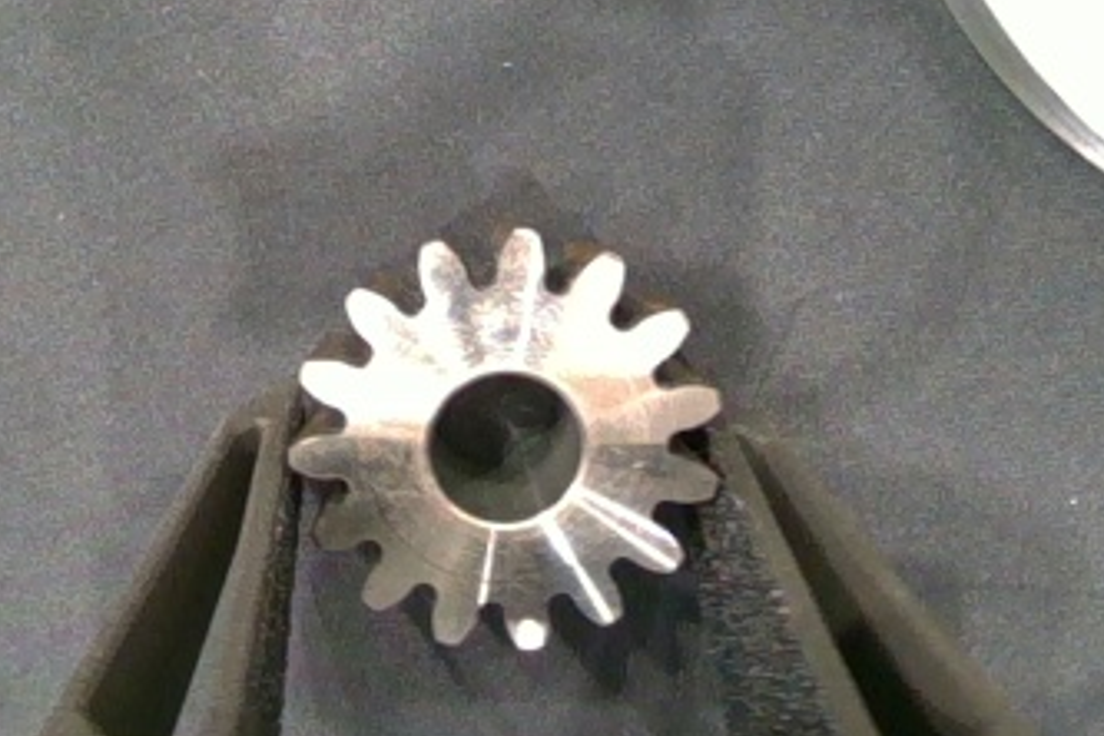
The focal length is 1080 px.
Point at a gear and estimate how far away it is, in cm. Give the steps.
Pixel: (505, 462)
Edges: (436, 244), (564, 596)
Size in the image = sqrt((564 - 436)**2 + (596 - 244)**2) = 375 px
Real size ~ 3.7 cm
Distance from the camera = focal length * real size / size in the image = 1080 * 3.7 / 375 = 10.7 cm
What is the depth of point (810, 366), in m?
0.127
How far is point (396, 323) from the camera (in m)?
0.103
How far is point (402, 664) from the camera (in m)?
0.138
